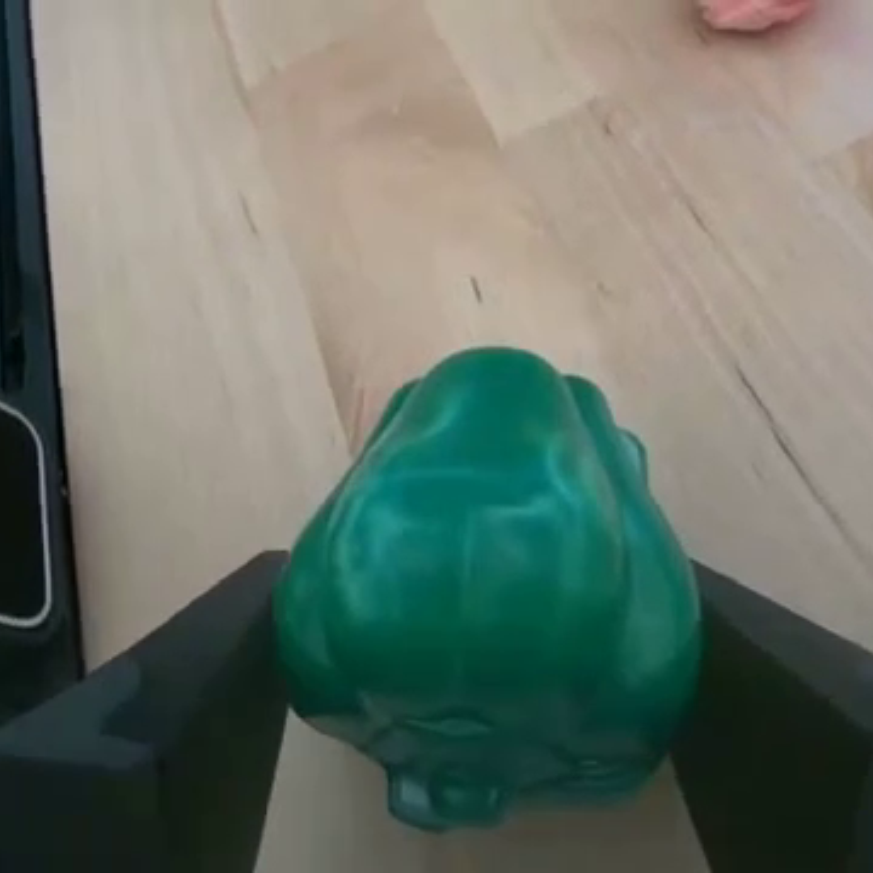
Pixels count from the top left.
**Question:** In the end effector's frame, what's the up/down move from the current aim to the green pepper, in cm? Write numbers in words.
**Answer:** up: two centimetres

**Question:** Can you tell how far the green pepper is from the camera, in cm? Write numbers in words.
**Answer:** seven centimetres

